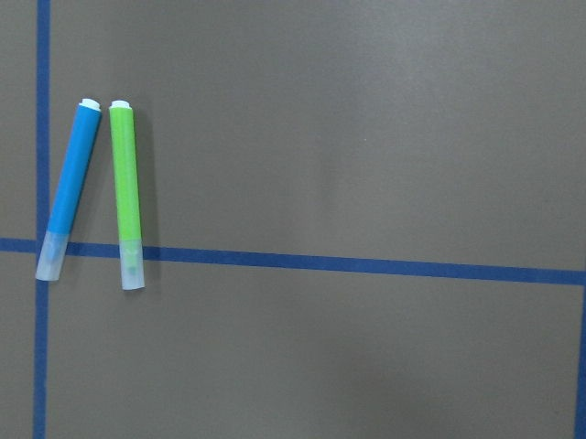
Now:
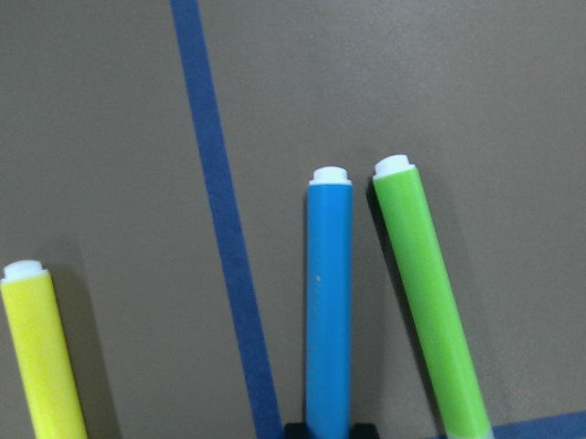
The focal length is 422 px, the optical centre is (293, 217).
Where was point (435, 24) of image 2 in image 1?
[165, 39]
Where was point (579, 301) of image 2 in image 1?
[203, 195]
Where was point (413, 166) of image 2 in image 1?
[130, 108]
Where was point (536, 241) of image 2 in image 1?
[189, 160]
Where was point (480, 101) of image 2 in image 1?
[178, 83]
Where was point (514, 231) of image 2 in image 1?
[179, 153]
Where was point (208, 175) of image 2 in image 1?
[39, 90]
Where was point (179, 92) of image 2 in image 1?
[34, 45]
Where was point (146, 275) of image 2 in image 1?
[0, 133]
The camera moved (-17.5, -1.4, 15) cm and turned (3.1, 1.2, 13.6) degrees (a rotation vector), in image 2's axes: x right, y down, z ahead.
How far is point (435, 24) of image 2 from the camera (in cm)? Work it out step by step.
In image 1: (165, 39)
Lens distortion: small
Without the rotation = (165, 39) rotated by (-3.1, -1.2, -13.6) degrees = (123, 99)
Parallax in x = 123 - 435 = -312 px
Pixels from centre = 123 - 293 = -170 px
Depth = (focal length * move right - pixels from centre * move ahead) / parallax = (422 * (-17.5) - (-170) * 15) / (-312) = (-7385 - (-2550)) / (-312) = -4835 / (-312) = 15.5 cm
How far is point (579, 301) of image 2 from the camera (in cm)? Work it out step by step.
In image 1: (203, 195)
Lens distortion: small
Without the rotation = (203, 195) rotated by (-3.1, -1.2, -13.6) degrees = (194, 241)
Parallax in x = 194 - 579 = -385 px
Pixels from centre = 194 - 293 = -99 px
Depth = (focal length * move right - pixels from centre * move ahead) / parallax = (422 * (-17.5) - (-99) * 15) / (-385) = (-7385 - (-1485)) / (-385) = -5900 / (-385) = 15.3 cm
